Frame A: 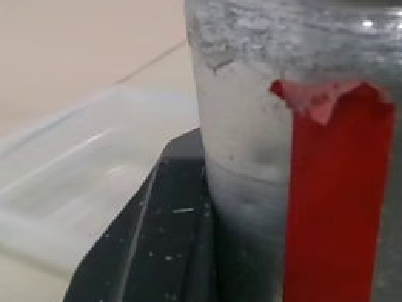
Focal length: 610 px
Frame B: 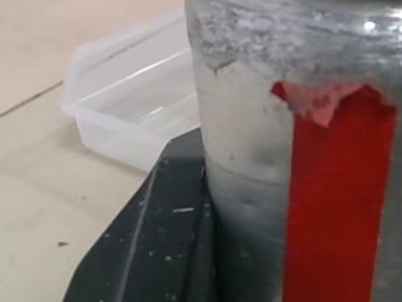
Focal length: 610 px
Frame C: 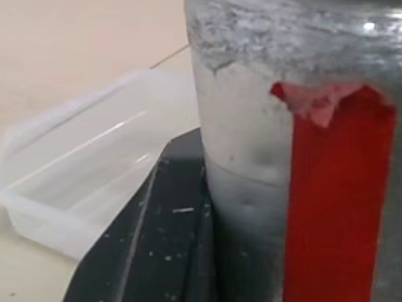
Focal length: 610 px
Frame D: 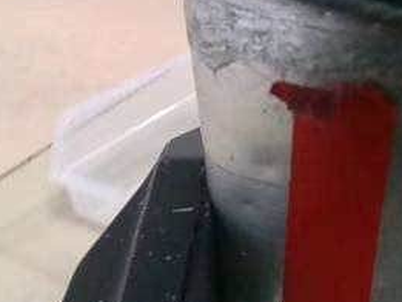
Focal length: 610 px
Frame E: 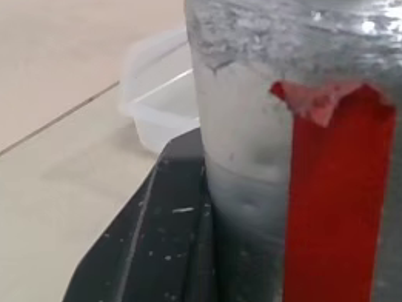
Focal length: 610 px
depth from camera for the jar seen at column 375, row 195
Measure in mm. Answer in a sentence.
The jar seen at column 375, row 195 sits about 58 mm away.
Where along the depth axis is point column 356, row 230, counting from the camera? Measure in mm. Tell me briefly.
59 mm.
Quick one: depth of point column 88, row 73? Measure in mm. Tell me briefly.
Close to 353 mm.
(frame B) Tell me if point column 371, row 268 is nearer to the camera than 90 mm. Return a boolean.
true
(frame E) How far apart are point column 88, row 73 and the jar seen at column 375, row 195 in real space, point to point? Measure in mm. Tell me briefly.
310 mm or so.
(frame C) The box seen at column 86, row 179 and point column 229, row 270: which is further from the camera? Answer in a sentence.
The box seen at column 86, row 179 lies farther out.
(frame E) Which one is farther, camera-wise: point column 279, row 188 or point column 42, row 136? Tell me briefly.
Point column 42, row 136, by depth.
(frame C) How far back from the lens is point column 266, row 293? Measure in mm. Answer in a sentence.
It's roughly 70 mm from the lens.
